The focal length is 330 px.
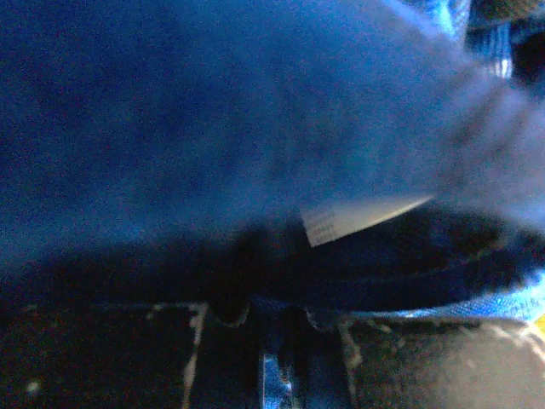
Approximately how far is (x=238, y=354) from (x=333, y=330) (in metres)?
0.016

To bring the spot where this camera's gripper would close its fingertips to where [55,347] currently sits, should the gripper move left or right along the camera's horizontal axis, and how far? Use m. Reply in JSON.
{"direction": "left", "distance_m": 0.022}

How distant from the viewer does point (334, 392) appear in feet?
0.152

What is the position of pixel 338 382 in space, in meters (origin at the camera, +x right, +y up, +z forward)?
(0.008, -0.023, 0.042)

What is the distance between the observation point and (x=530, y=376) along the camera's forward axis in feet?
0.097

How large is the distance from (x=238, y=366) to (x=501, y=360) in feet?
0.128

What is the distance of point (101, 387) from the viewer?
0.097 feet

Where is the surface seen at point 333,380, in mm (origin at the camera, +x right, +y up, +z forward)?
(8, -25, 47)

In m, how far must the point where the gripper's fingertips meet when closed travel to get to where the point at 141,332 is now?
0.118

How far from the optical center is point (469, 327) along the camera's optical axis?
3.3 centimetres

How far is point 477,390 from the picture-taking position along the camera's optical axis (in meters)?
0.029

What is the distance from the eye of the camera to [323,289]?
0.088m

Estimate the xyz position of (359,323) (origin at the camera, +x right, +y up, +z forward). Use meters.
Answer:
(0.009, -0.012, 0.034)

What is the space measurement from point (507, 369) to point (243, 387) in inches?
2.02

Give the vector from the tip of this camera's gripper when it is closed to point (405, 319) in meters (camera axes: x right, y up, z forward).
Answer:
(0.012, 0.007, -0.115)

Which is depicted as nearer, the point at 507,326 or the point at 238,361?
the point at 507,326

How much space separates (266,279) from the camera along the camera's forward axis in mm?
89

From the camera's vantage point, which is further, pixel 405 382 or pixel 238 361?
pixel 238 361

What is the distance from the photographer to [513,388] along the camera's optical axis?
29 millimetres

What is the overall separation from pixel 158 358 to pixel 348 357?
0.79 inches

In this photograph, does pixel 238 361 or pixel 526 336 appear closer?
pixel 526 336

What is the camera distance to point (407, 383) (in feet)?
0.097
